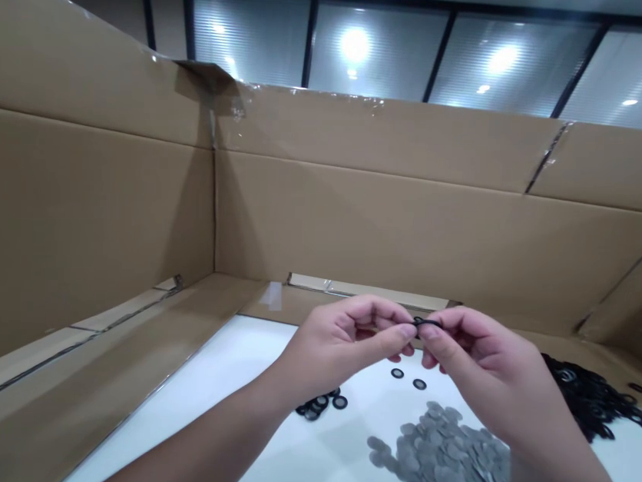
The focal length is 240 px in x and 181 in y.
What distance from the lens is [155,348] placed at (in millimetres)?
447

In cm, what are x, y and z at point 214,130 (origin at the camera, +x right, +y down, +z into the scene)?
(-24.4, -33.9, 61.8)

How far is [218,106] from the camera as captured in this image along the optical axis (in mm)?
596

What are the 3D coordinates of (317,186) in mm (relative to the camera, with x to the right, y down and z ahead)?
(-4, -171, 604)

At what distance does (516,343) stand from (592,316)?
768 mm

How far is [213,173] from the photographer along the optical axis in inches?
25.73

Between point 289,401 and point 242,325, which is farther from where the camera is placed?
point 242,325

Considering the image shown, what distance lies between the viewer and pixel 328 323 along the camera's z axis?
175 mm

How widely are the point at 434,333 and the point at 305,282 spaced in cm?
60.2

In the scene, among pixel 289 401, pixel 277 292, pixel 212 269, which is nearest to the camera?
pixel 289 401

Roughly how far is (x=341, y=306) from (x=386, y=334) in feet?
0.14

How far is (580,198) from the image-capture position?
18.51 inches

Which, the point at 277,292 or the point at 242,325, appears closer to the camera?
the point at 242,325

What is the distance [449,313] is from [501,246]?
1.697ft

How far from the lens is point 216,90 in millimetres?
584

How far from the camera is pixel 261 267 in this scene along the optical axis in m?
0.72

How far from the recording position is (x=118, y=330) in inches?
19.53

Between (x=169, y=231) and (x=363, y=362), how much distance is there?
58.8 cm

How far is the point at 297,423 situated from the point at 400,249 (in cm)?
48.9

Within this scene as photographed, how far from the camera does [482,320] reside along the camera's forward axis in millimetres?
157

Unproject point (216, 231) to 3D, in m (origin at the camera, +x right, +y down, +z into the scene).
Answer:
(-0.293, -0.030, 0.725)

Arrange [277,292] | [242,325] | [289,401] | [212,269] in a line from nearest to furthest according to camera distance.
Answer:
[289,401]
[242,325]
[277,292]
[212,269]
